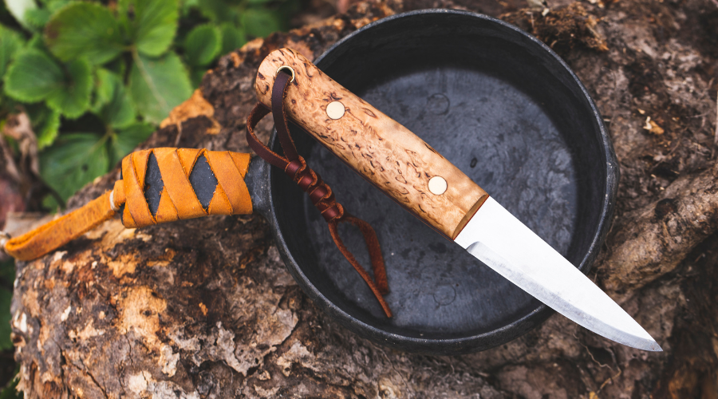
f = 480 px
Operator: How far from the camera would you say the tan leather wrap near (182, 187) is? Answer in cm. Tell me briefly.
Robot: About 20.4 centimetres from the camera.
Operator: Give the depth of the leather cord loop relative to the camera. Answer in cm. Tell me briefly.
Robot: The leather cord loop sits about 20.5 centimetres away.
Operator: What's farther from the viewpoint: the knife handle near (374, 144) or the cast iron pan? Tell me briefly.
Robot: The cast iron pan sits farther back.
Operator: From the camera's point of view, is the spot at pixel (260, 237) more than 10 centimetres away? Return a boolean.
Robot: true
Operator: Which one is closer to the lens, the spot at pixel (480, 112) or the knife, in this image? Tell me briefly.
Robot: The knife is nearer.
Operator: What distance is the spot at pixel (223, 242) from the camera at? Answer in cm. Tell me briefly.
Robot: 23.3 centimetres.
